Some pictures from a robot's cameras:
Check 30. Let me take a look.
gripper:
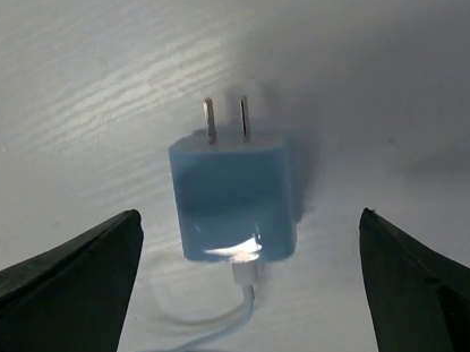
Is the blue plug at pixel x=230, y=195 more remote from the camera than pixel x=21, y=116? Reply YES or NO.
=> NO
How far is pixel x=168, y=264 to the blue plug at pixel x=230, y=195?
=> 6.3 cm
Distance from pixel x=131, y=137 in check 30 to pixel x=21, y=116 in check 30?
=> 4.7 cm
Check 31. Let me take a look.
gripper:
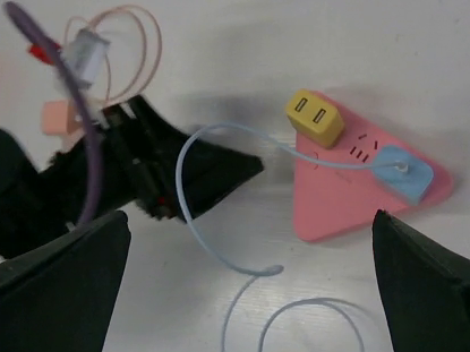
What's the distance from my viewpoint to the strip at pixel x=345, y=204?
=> 36.7 cm
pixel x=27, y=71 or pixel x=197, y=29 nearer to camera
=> Pixel x=197, y=29
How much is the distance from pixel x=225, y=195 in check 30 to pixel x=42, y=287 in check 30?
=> 7.0 cm
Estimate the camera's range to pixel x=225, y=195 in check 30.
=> 14.8 cm
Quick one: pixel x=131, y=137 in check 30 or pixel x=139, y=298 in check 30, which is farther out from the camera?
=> Pixel x=139, y=298 in check 30
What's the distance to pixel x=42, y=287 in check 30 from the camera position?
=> 8.9 cm
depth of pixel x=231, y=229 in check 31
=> 45.7 cm
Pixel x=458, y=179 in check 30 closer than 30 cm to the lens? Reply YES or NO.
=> YES
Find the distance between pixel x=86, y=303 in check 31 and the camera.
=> 12.0 cm
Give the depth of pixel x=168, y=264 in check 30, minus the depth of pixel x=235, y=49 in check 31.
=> -27.3 cm
